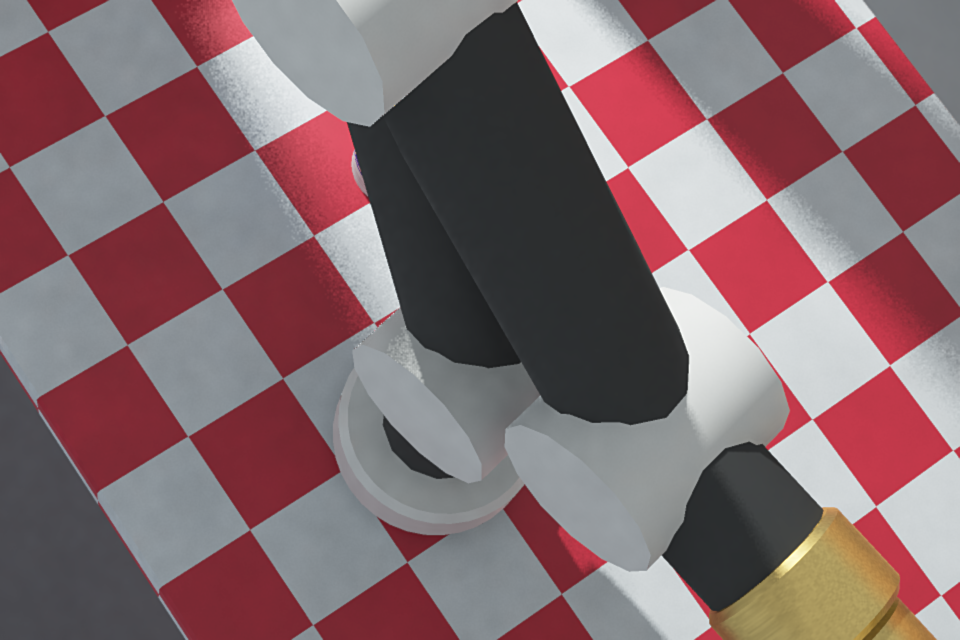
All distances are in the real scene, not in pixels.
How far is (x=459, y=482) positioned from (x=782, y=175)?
0.869ft

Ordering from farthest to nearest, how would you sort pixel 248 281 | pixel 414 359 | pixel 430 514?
pixel 248 281 → pixel 430 514 → pixel 414 359

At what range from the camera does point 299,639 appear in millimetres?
874

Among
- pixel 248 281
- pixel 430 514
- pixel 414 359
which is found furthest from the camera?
pixel 248 281

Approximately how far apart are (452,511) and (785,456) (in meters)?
0.189

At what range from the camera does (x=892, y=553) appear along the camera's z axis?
94.1 cm

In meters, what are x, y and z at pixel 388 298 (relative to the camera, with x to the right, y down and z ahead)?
(-0.047, -0.011, 0.935)

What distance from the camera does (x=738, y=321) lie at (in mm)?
966

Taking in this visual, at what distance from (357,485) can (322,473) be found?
0.094 feet

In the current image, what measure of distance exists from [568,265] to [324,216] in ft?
1.074

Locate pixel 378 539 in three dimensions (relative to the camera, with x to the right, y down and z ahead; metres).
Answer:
(-0.050, 0.108, 0.896)

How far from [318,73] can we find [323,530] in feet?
1.157

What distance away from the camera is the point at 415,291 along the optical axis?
703mm

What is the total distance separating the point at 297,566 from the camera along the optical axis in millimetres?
885

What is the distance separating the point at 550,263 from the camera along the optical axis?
0.635 m

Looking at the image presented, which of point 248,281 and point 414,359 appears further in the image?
point 248,281

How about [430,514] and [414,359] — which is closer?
[414,359]

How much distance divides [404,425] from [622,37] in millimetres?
318

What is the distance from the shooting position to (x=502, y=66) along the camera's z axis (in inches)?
23.43

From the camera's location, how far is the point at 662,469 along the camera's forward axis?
0.681 meters

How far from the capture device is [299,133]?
3.134ft

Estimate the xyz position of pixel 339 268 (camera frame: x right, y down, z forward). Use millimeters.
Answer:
(-72, -26, 936)
